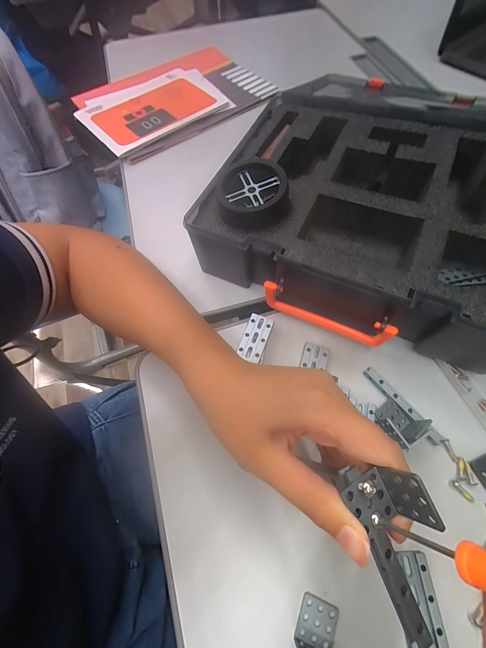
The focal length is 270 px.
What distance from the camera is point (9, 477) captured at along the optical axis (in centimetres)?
22.3

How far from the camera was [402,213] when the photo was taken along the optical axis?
24.3cm

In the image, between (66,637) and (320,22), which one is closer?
(66,637)

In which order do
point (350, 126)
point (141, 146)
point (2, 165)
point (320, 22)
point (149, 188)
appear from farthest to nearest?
1. point (320, 22)
2. point (2, 165)
3. point (149, 188)
4. point (141, 146)
5. point (350, 126)

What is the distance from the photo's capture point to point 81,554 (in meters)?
0.253

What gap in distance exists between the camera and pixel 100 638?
0.263 meters

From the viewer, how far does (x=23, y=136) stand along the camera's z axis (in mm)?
526

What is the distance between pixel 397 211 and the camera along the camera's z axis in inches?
9.62

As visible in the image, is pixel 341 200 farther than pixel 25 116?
No

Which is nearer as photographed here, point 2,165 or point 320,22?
point 2,165

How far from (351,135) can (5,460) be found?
0.446 metres

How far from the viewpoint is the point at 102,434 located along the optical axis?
37.6 centimetres

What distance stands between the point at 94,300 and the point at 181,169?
0.326 m

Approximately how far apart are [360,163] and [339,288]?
150 millimetres

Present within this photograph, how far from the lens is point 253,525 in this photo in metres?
0.210

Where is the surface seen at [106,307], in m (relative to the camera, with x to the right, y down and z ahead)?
(-0.115, -0.014, 0.232)

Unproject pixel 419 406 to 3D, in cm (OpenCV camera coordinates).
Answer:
(15.9, 7.4, 24.7)

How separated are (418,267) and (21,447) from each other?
35.9cm

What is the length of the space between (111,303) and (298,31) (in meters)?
0.954

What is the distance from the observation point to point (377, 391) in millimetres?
250

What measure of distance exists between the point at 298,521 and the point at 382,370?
14.9 cm

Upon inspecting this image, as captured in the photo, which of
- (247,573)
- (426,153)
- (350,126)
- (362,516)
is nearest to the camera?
(362,516)

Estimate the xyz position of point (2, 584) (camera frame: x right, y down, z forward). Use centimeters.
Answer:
(-17.2, 18.7, 19.6)
